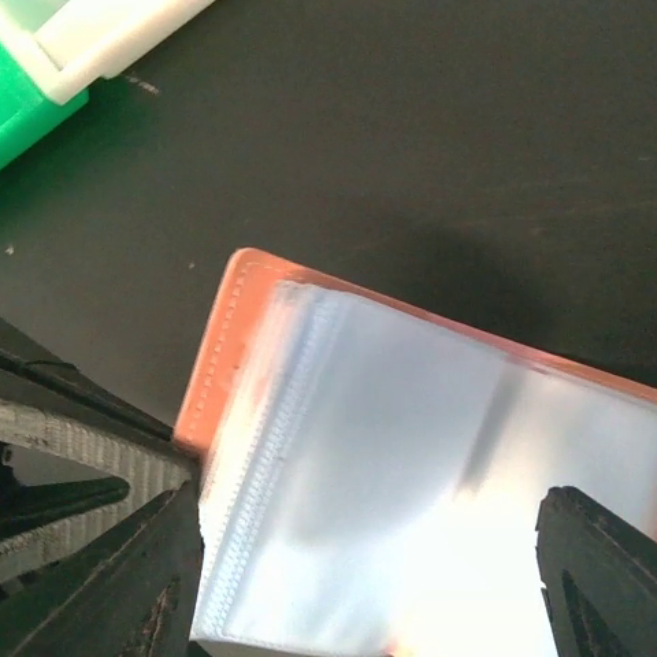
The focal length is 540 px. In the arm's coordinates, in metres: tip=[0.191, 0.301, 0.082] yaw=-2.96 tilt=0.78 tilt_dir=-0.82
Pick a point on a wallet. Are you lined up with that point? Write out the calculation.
Wallet: at (382, 444)
Going straight down, the gripper lands at: (454, 491)
Gap right in the image ≈ -0.014 m
Gap up in the image ≈ 0.012 m
Image right, in the arm's axes = (cos(yaw), sin(yaw)) = (cos(-2.96), sin(-2.96)) = (-0.984, -0.181)
Image up, in the arm's axes = (-sin(yaw), cos(yaw)) = (0.181, -0.984)
Move = gap right · image right + gap up · image up = -0.014 · (-0.984, -0.181) + 0.012 · (0.181, -0.984) = (0.016, -0.009) m
Target = tip + move = (0.191, 0.301) + (0.016, -0.009) = (0.207, 0.292) m
Distance to move = √(0.016² + (-0.009)²) = 0.018 m
Lined up (within 0.02 m)? 0.018 < 0.02, so yes
